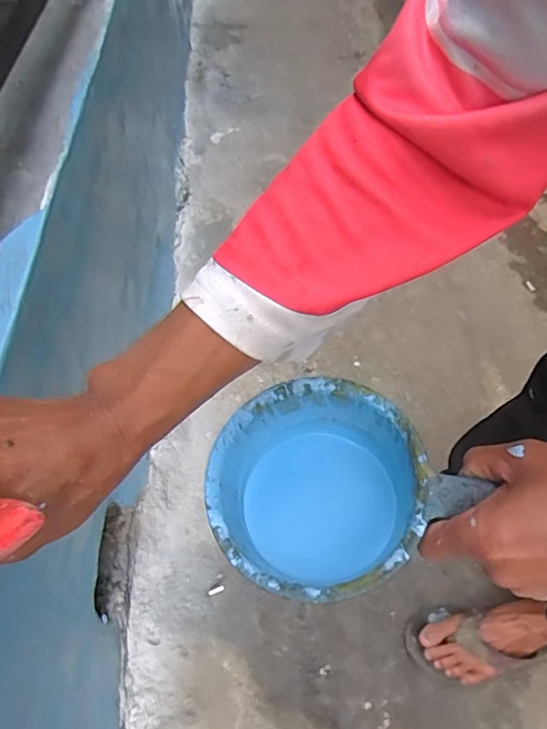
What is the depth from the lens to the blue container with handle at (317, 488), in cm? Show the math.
Edge pixels: (204, 476), (431, 476)
Actual span across the line of sight ≈ 16.4 cm
Apparent span = 431 − 204 = 227 px
Focal length ≈ 520 px
Depth = focal length × actual span ÷ apparent span = 520 × 16.4 ÷ 227 = 37.6 cm
